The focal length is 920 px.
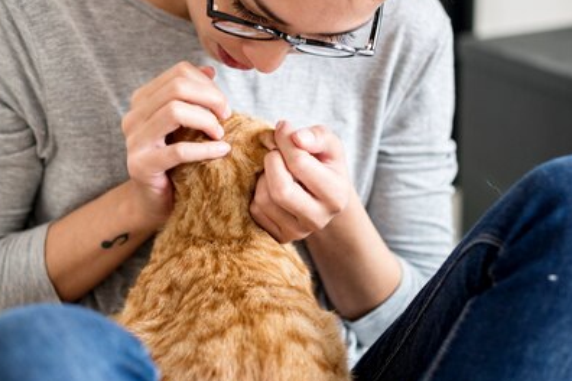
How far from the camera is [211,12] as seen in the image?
92 cm

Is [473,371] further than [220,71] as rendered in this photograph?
No

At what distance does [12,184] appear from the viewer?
1.14 m

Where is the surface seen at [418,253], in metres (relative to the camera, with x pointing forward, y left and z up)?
(1.27, -0.18, -0.09)

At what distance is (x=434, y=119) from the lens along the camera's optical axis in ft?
4.05

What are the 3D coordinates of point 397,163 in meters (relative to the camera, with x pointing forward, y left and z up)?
(1.24, -0.15, 0.04)

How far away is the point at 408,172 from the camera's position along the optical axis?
1.24 m

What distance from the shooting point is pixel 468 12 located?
2.87m

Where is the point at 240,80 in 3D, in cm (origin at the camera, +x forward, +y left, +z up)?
(115, 6, 14)

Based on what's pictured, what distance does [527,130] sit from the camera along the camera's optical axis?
90.3 inches

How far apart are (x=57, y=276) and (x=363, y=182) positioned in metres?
0.42

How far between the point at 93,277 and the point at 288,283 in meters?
0.26

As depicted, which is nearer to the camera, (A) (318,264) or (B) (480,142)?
(A) (318,264)

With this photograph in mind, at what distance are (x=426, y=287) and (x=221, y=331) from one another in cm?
22

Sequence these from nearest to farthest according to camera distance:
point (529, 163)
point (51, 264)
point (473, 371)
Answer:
point (473, 371), point (51, 264), point (529, 163)

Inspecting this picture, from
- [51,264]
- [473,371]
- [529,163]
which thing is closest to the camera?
[473,371]

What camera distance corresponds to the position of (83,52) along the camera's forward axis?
110 centimetres

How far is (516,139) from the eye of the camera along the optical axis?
92.4 inches

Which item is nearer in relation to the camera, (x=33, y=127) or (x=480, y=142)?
(x=33, y=127)

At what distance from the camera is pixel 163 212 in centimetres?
109

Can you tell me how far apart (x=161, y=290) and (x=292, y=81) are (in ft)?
1.09

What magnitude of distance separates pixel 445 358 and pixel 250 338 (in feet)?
0.61

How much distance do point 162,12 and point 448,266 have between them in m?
0.46
